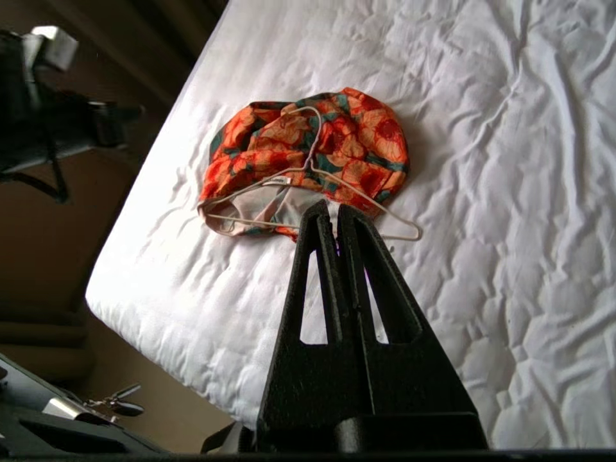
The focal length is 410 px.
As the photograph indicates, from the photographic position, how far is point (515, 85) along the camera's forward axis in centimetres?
67.4

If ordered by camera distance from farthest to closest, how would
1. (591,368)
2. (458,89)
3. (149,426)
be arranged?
1. (149,426)
2. (458,89)
3. (591,368)

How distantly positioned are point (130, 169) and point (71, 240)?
39.5 cm

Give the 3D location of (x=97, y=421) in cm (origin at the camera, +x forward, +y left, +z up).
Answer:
(50.7, 26.5, -23.9)

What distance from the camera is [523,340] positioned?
0.559m

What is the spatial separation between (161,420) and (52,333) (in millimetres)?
522

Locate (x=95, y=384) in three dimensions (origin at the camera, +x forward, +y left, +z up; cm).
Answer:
(156.4, 82.2, -59.3)

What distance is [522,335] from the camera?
56.1 centimetres

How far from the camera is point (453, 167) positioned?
67.1 cm

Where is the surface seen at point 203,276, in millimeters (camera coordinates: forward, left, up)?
(790, 201, -87)

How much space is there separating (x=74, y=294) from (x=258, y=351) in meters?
1.275

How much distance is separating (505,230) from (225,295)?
0.485 meters

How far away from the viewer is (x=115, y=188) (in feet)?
5.769

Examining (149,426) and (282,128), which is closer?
(282,128)

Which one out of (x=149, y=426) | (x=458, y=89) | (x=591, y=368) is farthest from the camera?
(x=149, y=426)

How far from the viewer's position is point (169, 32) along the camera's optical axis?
1848 mm

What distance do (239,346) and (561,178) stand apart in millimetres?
575

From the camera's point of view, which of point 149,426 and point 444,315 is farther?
point 149,426

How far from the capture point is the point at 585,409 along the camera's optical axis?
19.93 inches

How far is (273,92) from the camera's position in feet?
2.830

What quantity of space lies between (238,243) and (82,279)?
119.3cm

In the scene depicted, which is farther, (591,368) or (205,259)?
(205,259)

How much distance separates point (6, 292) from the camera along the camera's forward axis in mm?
1409
